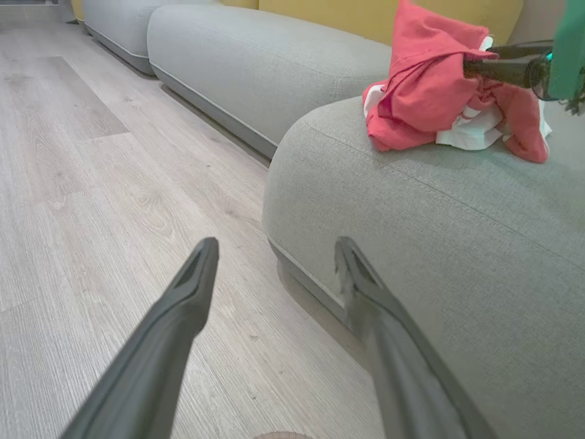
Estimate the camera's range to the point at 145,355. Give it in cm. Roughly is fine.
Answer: 7
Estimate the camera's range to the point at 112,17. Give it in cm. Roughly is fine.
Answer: 155
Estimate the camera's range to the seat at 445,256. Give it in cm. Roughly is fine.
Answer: 32
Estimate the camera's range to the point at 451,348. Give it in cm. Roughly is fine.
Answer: 35
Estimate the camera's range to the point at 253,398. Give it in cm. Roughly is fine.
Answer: 46
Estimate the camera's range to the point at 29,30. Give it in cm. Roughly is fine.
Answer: 209
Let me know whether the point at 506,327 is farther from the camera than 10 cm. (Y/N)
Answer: Y.
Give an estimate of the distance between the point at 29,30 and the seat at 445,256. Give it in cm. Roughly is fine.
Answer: 319
